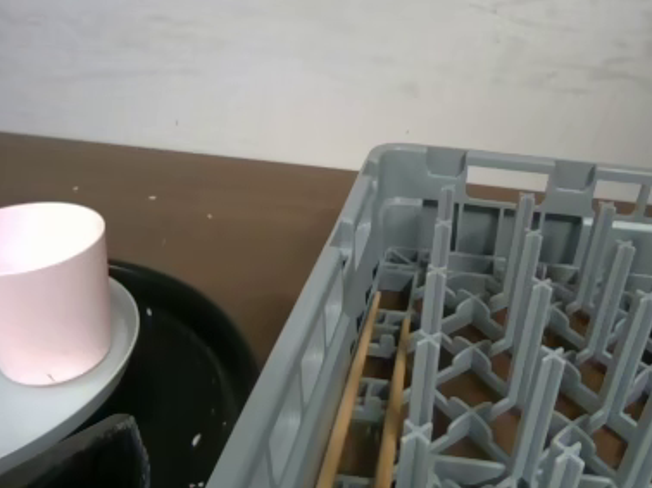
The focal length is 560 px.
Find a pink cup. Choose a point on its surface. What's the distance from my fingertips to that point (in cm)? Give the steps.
Where the fingertips would meet: pixel (407, 447), depth ≈ 9.5 cm
Pink cup: pixel (2, 285), depth ≈ 26.4 cm
Forward = object depth − fingertip depth = 26.4 − 9.5 = 16.9 cm
Right of the fingertips ≈ -19.4 cm
Down from the fingertips ≈ -1.4 cm
Total distance = √(forward² + right² + down²) = √(16.9² + (-19.4)² + (-1.4)²) = 25.8 cm
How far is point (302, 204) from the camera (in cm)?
55.4
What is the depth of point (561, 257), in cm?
45.0
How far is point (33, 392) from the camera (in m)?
0.312
